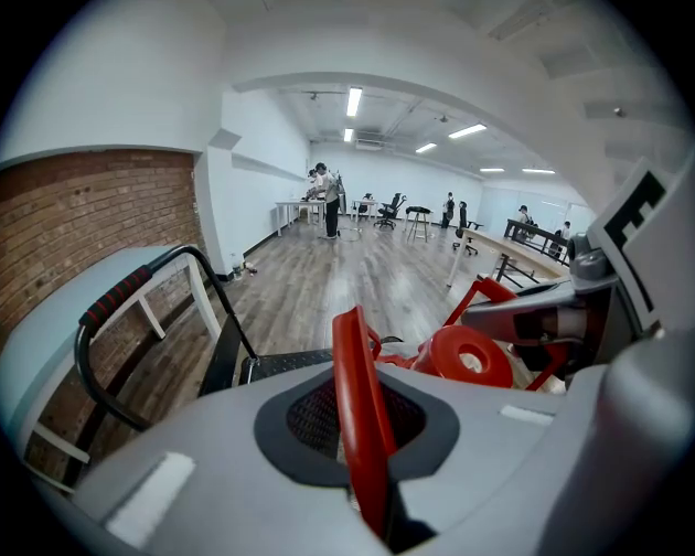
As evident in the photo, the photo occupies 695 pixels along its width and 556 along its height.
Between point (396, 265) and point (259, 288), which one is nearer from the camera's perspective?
point (259, 288)

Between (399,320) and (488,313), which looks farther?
(399,320)

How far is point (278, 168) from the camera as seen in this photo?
2.93 metres

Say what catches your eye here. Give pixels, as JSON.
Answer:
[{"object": "red cap", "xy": [471, 355]}]

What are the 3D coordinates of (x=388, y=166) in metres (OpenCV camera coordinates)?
(1.490, -4.069, 5.253)

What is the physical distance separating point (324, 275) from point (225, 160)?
1728mm

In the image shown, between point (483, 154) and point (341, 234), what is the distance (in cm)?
595.5

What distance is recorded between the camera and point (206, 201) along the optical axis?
4.114 feet

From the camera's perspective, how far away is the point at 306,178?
511.8 cm

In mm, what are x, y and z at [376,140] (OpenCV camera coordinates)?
(1019, -4848, 4817)

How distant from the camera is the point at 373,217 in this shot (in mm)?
6324

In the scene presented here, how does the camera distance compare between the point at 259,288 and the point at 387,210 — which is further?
the point at 387,210

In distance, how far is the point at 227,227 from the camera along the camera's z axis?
157.2cm

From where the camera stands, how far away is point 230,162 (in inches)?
54.86

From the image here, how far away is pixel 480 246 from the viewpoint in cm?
430.6

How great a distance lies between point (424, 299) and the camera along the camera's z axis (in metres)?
1.64

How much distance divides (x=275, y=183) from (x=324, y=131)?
3.43 m

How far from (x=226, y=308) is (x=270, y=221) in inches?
122.18
